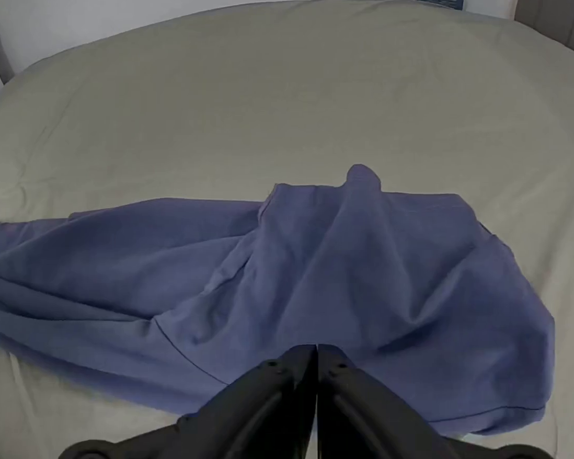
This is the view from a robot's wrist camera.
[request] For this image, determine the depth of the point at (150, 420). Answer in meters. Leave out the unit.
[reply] 0.162
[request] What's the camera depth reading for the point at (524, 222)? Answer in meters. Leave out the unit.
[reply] 0.208
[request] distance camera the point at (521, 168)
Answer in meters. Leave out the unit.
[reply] 0.242
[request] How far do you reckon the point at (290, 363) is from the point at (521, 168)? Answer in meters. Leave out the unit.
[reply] 0.306
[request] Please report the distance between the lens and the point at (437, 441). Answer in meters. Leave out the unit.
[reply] 0.049
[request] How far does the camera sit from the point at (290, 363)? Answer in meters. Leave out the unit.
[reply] 0.093
